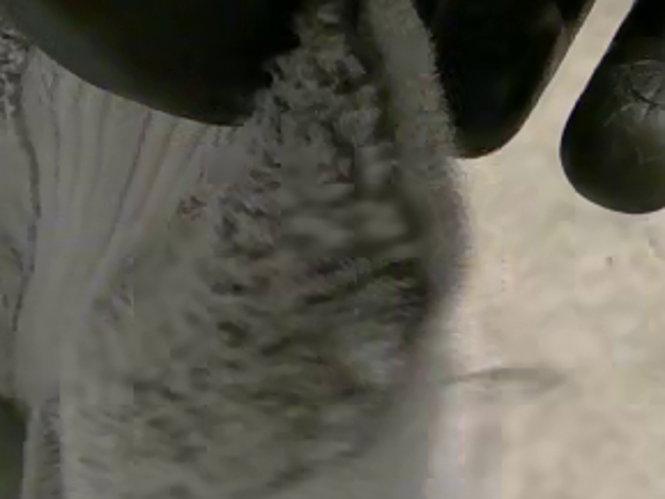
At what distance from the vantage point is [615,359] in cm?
69.1

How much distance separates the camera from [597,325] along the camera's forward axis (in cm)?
69.4

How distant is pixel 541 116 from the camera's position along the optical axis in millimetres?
699

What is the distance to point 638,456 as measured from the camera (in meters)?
0.69

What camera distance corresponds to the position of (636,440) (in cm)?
69.0

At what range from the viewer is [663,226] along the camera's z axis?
677 mm
